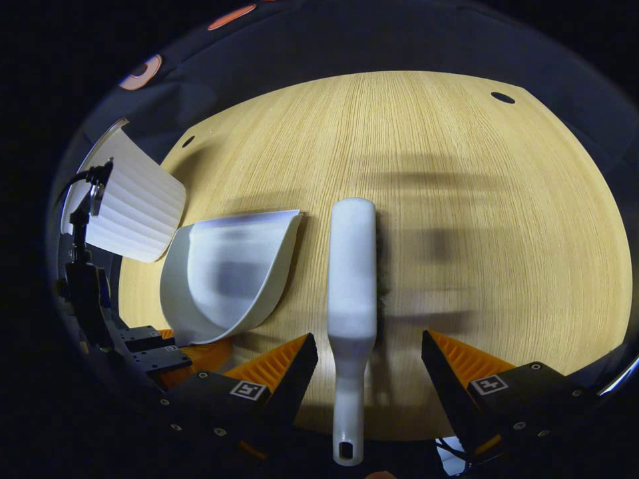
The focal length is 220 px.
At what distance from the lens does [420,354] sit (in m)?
0.13

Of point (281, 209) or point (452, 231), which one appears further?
point (281, 209)

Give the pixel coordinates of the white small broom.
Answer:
(353, 279)

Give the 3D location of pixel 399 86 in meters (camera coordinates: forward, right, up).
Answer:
(0.264, 0.120, 0.312)

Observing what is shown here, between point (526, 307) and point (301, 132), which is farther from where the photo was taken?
point (301, 132)

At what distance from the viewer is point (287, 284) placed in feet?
0.62

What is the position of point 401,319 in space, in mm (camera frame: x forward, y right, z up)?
(145, 61, -70)

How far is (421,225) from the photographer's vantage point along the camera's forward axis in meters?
0.17

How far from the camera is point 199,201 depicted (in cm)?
28.5

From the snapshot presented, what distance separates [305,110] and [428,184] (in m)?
0.26

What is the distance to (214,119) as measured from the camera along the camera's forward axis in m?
0.43

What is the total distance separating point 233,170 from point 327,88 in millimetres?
255

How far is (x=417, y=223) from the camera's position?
16.8 centimetres

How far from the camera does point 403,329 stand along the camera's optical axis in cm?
14.2

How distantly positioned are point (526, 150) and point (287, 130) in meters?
0.34

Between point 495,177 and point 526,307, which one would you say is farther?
point 495,177

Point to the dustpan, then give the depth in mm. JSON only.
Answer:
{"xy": [227, 272], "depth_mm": 217}

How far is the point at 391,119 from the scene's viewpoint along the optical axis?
22.9 cm

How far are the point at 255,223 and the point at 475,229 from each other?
21.5cm
